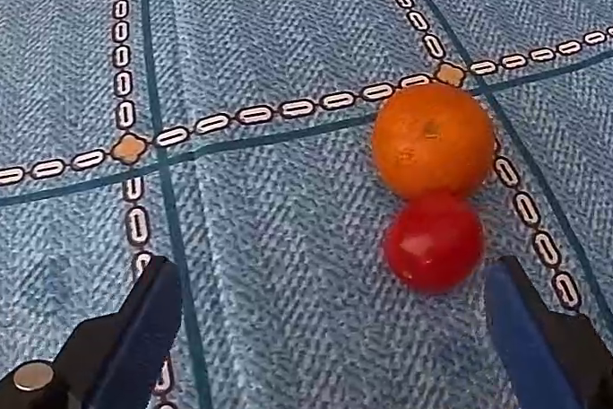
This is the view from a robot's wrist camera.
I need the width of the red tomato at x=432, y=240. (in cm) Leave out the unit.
2.6
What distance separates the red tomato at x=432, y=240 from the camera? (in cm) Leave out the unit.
14.6
